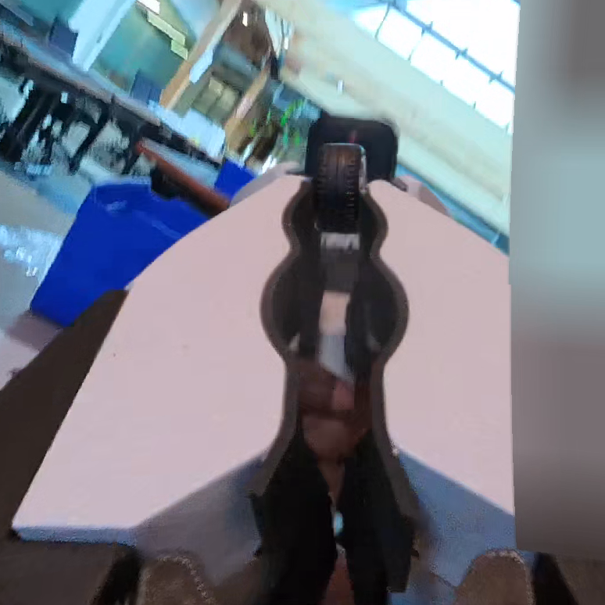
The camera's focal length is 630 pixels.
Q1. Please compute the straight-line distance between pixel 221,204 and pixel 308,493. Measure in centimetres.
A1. The real-world distance between pixel 221,204 and pixel 308,493 is approximately 171.4 centimetres.

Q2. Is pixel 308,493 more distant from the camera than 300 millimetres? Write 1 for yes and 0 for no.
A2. 0

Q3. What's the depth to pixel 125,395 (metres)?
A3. Pixel 125,395 has a depth from the camera of 0.081 metres.

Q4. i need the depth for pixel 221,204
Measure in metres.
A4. From the viewpoint of this photo, pixel 221,204 is 1.891 metres away.

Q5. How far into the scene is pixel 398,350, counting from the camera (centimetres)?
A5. The distance between the lens and pixel 398,350 is 8.5 centimetres.

